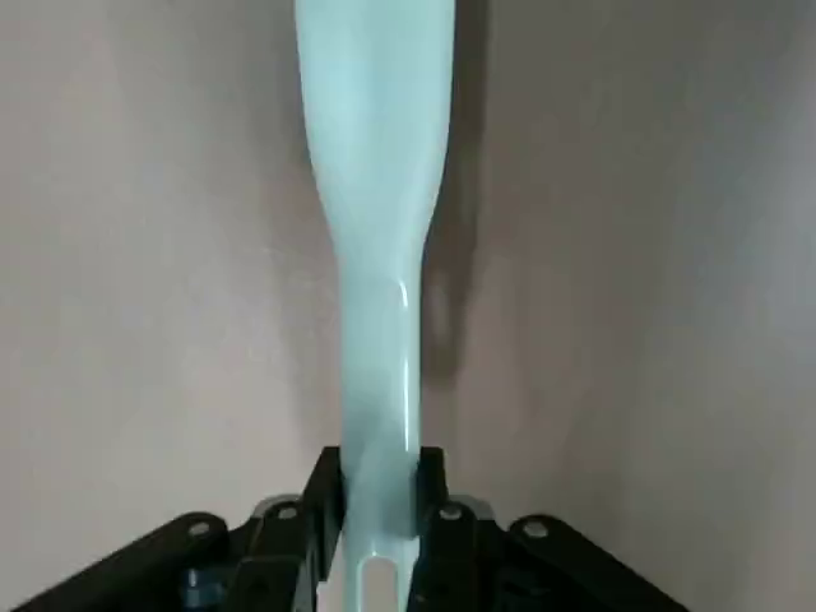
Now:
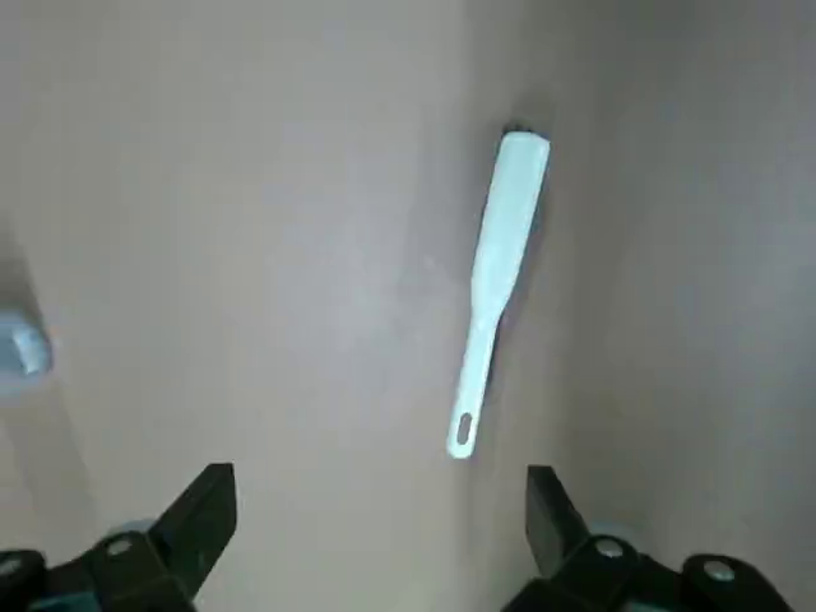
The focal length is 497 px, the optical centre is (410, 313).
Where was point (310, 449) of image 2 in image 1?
[99, 522]
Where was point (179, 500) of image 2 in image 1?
on the gripper
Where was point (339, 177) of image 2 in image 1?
out of view
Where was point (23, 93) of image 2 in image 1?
out of view
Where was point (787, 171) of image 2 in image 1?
out of view
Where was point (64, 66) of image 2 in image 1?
out of view
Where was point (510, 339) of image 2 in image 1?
[508, 280]
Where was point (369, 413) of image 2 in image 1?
[207, 450]
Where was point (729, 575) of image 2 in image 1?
on the gripper
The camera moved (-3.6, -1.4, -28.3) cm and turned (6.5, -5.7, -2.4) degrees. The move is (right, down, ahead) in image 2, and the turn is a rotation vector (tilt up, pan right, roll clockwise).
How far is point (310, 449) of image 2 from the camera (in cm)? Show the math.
Same point in image 1: (99, 522)
Lens distortion: small
Corrected for the turn = (99, 522) rotated by (-6.5, 5.7, 2.4) degrees = (140, 565)
Parallax in x = 140 - 310 = -170 px
Pixels from centre = 140 - 410 = -270 px
Depth = (focal length * move right - pixels from centre * move ahead) / parallax = (497 * (-3.6) - (-270) * (-28.3)) / (-170) = (-1789.2 - 7641) / (-170) = -9430.2 / (-170) = 55.5 cm
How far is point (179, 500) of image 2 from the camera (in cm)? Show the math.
Same point in image 1: it moves with the camera, so can't triangulate
Depth: about 12.6 cm
